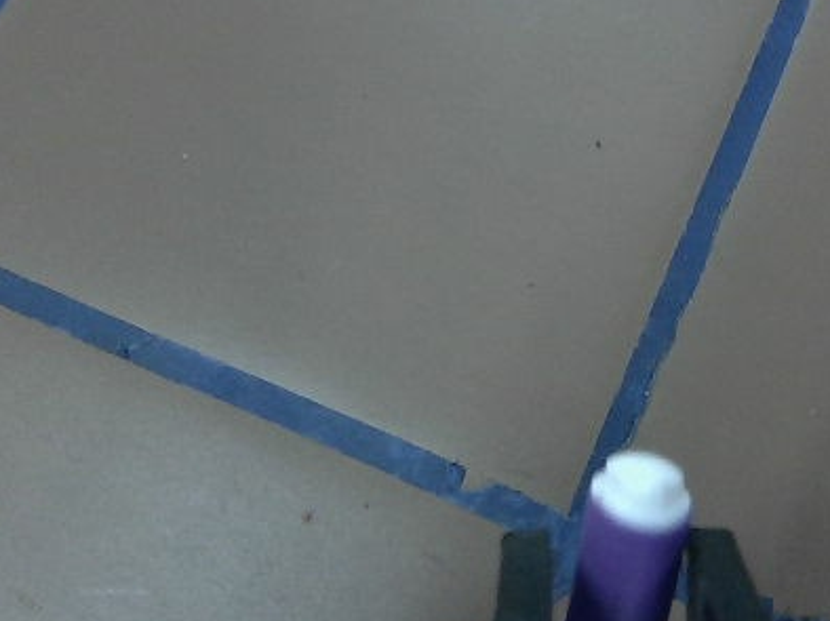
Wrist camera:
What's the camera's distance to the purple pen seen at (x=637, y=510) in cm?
14.6 centimeters.
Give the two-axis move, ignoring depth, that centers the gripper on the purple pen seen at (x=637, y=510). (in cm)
0.2 centimeters right, then 1.9 centimeters up.
